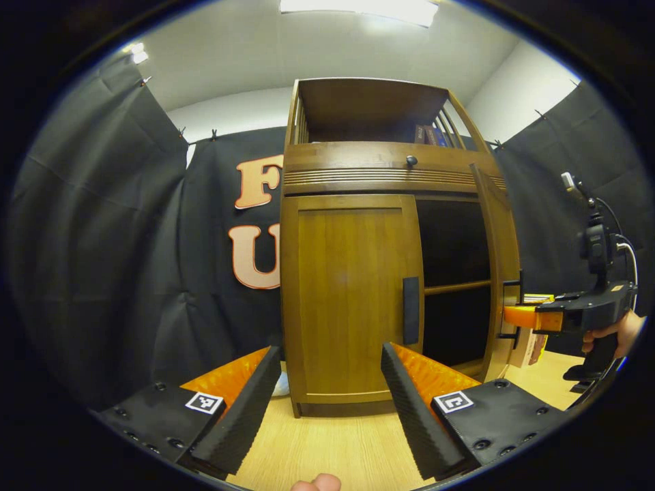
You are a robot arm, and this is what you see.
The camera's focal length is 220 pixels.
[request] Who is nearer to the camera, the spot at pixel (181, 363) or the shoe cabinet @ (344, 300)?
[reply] The shoe cabinet @ (344, 300).
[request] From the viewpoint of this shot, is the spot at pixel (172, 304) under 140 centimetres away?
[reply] Yes.
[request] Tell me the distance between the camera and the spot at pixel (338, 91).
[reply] 61.4 centimetres.
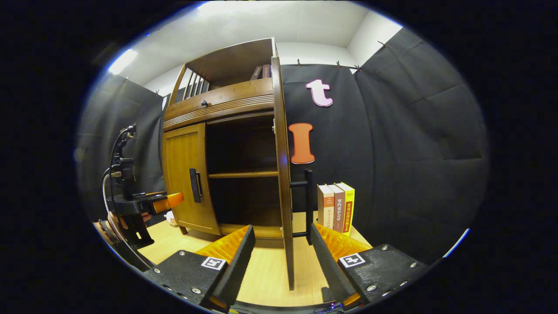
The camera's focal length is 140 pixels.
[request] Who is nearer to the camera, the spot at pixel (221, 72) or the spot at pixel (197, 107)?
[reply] The spot at pixel (197, 107).
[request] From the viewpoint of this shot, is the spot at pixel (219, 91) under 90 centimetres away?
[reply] Yes.
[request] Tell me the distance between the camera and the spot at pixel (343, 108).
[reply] 89.9 centimetres.
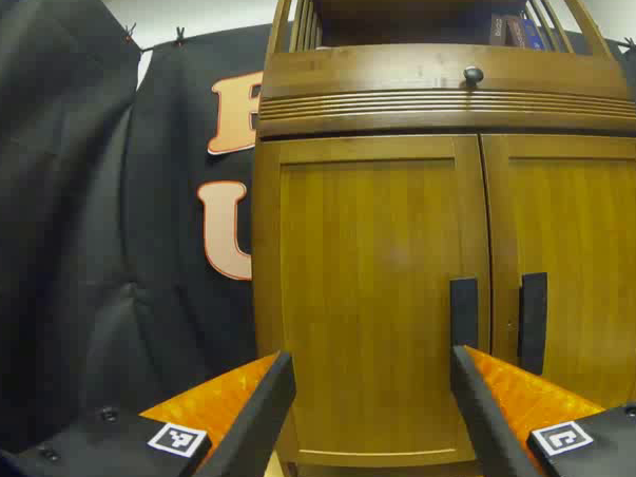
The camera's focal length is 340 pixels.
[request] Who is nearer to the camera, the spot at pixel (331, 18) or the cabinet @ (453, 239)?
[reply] The cabinet @ (453, 239).
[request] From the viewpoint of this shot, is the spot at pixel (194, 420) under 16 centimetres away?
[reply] Yes.
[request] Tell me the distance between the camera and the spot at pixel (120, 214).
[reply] 91.7 centimetres.
